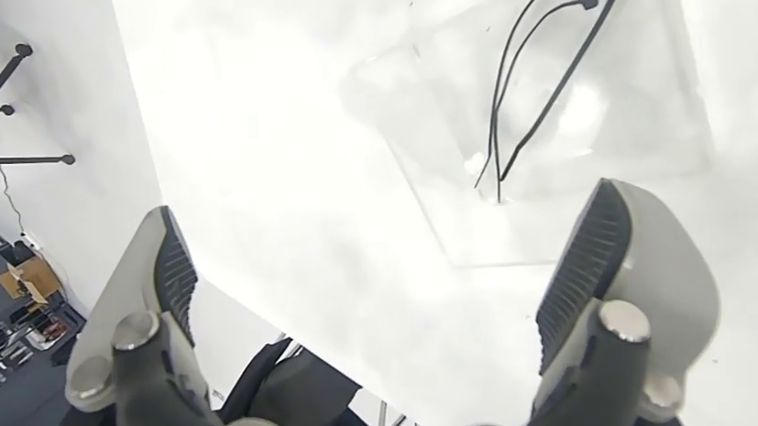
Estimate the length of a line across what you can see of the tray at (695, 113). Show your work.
Actual size ≈ 12.5 cm
Edge pixels: (407, 182), (691, 47)
Size in pixels = √((691 - 407)² + (182 - 47)²) = 314 px
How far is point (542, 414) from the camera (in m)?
0.066
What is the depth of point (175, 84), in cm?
27.5
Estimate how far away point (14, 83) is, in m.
2.136
